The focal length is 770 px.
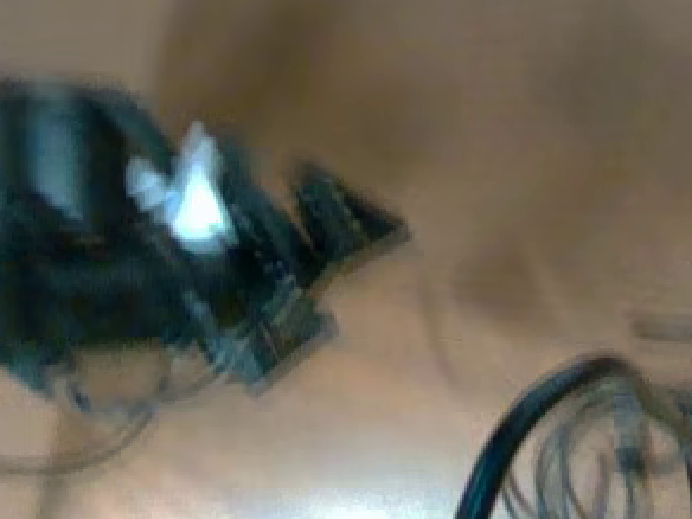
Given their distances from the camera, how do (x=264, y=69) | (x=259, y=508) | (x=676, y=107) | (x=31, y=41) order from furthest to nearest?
1. (x=31, y=41)
2. (x=264, y=69)
3. (x=259, y=508)
4. (x=676, y=107)

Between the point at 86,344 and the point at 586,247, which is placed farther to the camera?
the point at 586,247

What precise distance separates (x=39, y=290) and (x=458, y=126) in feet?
1.128

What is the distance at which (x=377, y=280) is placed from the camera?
2.005ft

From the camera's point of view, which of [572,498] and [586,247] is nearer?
[572,498]

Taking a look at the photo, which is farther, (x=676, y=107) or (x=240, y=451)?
(x=240, y=451)

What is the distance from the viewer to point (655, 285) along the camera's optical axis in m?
0.427

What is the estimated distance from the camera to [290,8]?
823 mm

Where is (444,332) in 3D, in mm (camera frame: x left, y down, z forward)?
(-71, 53, 543)

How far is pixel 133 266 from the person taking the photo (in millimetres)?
367

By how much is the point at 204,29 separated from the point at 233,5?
0.059 m

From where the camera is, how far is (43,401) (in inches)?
36.81

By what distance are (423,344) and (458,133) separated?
162mm

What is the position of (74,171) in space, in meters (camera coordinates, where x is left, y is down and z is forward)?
(0.115, -0.037, 0.353)

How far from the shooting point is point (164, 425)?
796 mm

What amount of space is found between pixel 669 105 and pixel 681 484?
22.5 centimetres

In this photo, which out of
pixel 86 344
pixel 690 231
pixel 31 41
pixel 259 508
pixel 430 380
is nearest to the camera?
pixel 86 344

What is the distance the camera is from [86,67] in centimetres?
93.5

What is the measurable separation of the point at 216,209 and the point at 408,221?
222mm

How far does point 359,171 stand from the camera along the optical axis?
0.663 metres

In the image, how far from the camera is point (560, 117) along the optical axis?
0.513 metres

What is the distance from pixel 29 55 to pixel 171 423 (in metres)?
0.430

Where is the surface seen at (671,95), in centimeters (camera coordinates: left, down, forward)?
(-19.9, -10.0, 45.2)
